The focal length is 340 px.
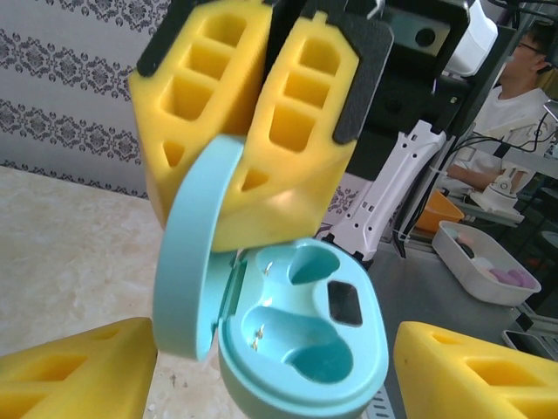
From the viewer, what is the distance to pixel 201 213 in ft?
0.201

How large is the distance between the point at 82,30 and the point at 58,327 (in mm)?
526

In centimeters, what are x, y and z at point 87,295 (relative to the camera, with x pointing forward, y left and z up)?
(47.1, 25.7, -11.5)

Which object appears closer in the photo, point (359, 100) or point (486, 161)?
point (359, 100)

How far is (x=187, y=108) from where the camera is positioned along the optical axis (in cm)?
8.8

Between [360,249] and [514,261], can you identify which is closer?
[360,249]

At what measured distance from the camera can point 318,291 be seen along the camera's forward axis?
8.5 centimetres

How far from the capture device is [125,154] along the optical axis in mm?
744

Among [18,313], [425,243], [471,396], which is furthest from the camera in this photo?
[425,243]

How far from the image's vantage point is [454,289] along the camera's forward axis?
0.759 meters

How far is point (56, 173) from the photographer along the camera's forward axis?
2.489ft

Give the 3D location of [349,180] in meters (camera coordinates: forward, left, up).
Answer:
(0.790, -0.175, 0.074)

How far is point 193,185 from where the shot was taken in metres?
0.064

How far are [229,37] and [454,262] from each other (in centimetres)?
84.8

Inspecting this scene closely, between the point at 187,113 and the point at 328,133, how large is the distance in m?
0.037

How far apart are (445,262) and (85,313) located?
2.528ft

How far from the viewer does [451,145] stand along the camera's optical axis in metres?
0.729

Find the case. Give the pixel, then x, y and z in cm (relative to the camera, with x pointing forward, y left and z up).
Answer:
(301,349), at (7.9, -0.7, -3.2)
